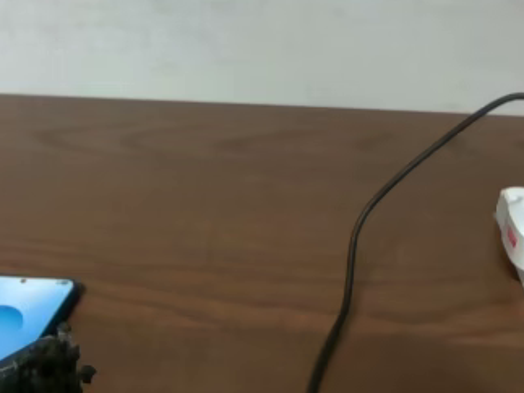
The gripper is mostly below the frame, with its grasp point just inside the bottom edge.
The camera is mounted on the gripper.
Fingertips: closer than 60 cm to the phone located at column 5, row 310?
Yes.
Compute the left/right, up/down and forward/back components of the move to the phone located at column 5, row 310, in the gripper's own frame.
19.5 cm left / 12.8 cm down / 18.6 cm forward.
